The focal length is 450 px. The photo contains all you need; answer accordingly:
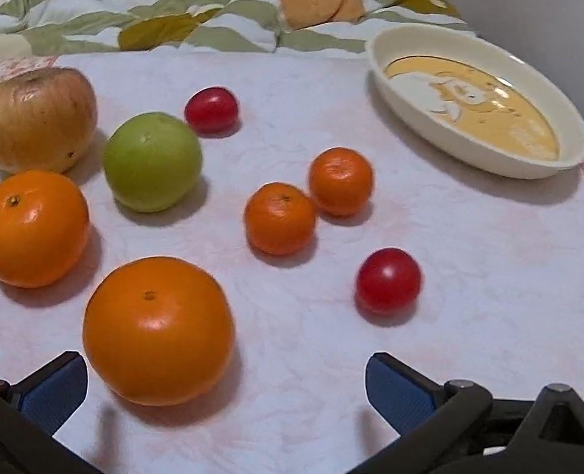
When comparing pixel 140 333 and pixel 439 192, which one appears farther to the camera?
pixel 439 192

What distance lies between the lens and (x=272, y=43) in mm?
752

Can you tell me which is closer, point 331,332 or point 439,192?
point 331,332

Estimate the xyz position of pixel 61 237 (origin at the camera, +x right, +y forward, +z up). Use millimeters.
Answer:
(-100, 180, 0)

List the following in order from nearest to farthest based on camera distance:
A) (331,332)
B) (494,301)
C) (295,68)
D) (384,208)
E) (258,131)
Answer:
(331,332) < (494,301) < (384,208) < (258,131) < (295,68)

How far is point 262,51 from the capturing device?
708 mm

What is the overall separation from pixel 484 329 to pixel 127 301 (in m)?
0.18

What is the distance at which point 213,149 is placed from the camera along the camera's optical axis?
0.907ft

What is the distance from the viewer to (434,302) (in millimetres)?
226

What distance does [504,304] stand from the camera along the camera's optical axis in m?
0.23

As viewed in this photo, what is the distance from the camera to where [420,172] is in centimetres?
29.2

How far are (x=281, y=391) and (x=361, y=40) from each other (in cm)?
80.8

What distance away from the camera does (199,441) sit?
0.16m

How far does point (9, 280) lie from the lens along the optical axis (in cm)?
17.6

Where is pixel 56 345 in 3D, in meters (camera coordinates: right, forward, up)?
(-0.104, 0.179, -0.049)

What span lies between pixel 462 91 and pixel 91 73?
0.31 metres

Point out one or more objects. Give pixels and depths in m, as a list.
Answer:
- large orange (158, 339): 0.144 m
- cream oval dish (481, 103): 0.359 m

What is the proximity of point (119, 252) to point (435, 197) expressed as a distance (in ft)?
0.63
